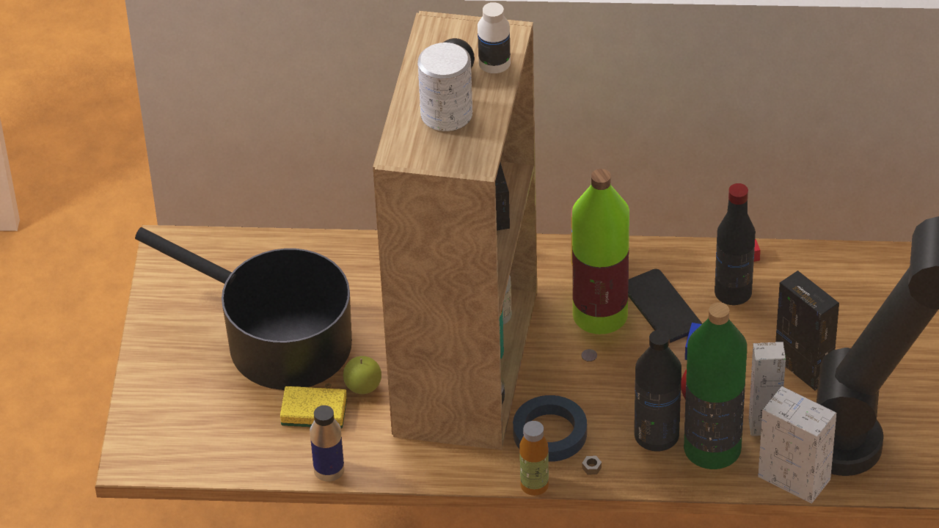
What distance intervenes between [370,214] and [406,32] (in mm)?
427

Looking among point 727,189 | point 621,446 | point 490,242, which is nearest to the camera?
point 490,242

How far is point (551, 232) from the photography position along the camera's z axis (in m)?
5.25

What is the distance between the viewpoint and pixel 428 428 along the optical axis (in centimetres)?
470.4

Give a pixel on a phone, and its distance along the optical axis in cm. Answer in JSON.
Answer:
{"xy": [662, 304], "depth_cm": 489.7}

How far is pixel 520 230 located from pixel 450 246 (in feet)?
1.45

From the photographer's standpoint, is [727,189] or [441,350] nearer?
[441,350]

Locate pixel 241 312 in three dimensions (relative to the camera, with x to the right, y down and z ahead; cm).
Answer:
(-36.2, 7.8, 489.4)

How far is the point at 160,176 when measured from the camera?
5.20 meters

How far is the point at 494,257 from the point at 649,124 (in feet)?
2.40

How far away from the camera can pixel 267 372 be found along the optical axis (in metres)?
4.78

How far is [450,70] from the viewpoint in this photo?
428.5cm

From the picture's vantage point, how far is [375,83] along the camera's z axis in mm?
5013

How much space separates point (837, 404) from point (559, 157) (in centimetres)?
78.8

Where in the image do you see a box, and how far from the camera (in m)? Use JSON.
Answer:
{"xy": [797, 444], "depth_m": 4.549}

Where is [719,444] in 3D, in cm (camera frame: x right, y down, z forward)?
(37.6, 27.2, 463.1)

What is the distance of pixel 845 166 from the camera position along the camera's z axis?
5.09 metres

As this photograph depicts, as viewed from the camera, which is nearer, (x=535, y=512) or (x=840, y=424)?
(x=840, y=424)

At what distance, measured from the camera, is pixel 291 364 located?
4.76 meters
